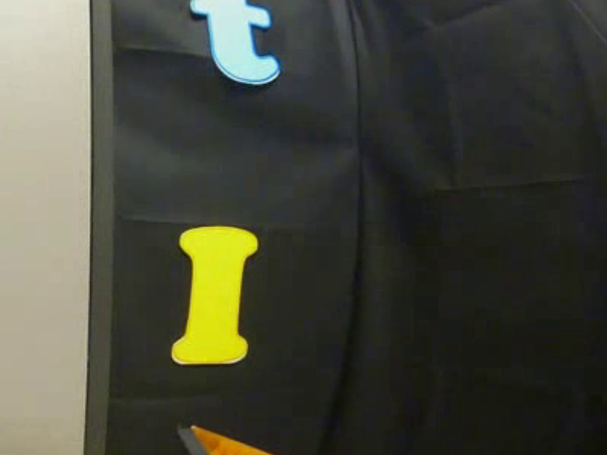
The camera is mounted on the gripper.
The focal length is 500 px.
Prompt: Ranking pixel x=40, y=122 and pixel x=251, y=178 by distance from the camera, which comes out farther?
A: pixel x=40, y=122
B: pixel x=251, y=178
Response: B

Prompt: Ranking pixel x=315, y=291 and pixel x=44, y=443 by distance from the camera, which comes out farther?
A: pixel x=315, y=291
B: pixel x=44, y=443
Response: A

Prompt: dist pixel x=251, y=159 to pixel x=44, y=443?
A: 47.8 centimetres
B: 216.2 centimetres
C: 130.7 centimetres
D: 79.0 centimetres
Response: D

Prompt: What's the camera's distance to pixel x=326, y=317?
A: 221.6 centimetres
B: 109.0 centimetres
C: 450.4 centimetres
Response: B

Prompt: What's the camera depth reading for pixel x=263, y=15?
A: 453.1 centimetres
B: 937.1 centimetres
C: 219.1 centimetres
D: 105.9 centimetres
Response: D

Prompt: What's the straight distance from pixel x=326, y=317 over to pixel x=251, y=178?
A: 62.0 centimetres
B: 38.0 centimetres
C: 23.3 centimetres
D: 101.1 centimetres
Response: B

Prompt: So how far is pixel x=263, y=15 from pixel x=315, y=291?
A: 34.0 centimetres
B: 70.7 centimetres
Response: B

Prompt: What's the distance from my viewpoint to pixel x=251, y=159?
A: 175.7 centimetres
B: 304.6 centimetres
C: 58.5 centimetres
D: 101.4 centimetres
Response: D

